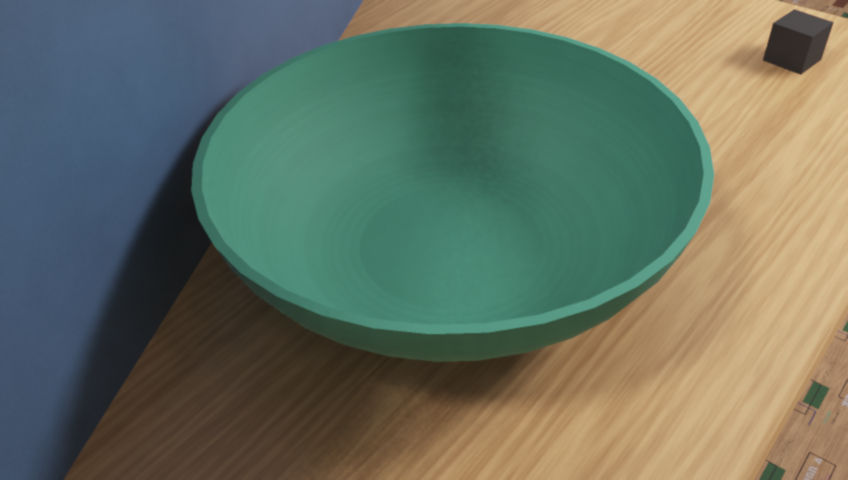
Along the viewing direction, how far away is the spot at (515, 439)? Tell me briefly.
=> The camera is 224 mm from the spot at (515, 439).
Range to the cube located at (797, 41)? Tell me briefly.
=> I'd say 353 mm.
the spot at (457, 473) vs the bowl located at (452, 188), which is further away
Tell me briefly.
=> The bowl located at (452, 188) is the more distant one.
